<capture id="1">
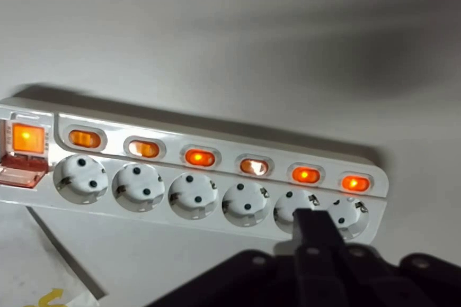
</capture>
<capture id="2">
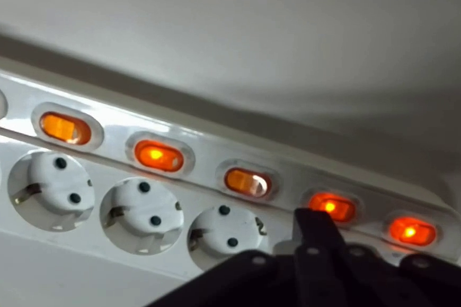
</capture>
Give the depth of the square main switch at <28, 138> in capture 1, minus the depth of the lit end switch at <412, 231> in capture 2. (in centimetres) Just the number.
9.3
